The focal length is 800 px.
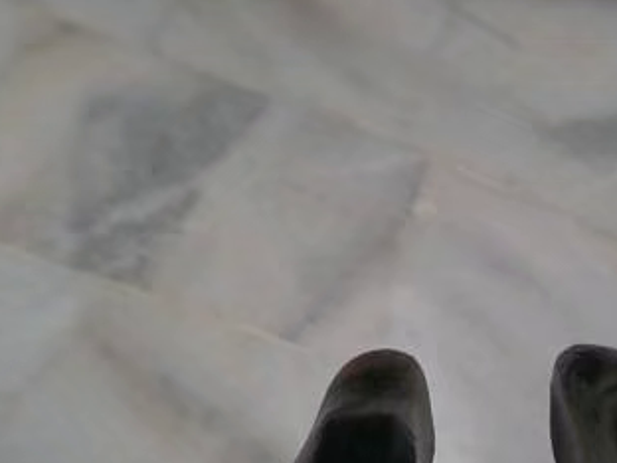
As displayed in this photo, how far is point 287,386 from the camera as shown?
76.8 cm

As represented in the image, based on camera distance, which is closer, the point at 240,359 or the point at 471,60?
the point at 240,359

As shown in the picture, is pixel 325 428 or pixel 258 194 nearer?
pixel 325 428

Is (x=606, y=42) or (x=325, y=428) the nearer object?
(x=325, y=428)

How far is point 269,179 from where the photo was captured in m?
0.870

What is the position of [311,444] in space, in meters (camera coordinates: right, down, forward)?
(0.000, 0.020, 0.074)

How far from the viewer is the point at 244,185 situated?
34.11 inches

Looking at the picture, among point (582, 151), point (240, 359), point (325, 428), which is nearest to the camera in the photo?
point (325, 428)

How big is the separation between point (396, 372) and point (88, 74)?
887mm

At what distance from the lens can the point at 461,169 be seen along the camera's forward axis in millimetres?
885

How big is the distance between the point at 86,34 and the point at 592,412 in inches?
36.64

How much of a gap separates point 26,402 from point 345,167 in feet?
1.294

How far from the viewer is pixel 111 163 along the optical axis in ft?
2.865

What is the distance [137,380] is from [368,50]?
45.2 cm

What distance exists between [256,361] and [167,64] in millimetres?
354

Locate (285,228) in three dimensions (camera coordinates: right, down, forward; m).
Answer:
(-0.022, -0.002, 0.846)

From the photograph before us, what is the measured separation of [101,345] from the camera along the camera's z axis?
779 mm

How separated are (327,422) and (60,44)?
36.36 inches

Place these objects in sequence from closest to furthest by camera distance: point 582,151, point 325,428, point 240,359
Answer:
point 325,428
point 240,359
point 582,151

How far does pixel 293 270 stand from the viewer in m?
0.826

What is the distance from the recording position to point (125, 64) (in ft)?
3.028

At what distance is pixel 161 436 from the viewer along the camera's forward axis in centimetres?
74.0

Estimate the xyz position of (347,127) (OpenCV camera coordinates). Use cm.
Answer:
(4.5, -11.3, 90.0)
